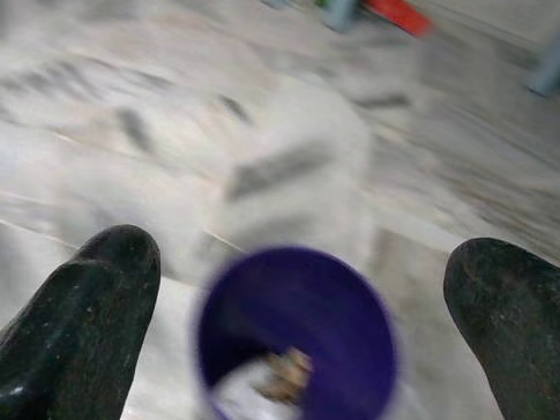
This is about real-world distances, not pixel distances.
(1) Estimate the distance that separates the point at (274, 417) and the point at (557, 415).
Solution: around 32.6 in
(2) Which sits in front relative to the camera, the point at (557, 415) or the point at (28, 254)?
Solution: the point at (557, 415)
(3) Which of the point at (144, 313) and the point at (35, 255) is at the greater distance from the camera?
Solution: the point at (35, 255)
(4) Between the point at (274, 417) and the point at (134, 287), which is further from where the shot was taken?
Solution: the point at (274, 417)
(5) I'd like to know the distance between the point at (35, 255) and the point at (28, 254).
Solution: around 0.5 in
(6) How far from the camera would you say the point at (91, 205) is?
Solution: around 39.3 in
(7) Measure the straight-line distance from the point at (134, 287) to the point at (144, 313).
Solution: around 0.5 in
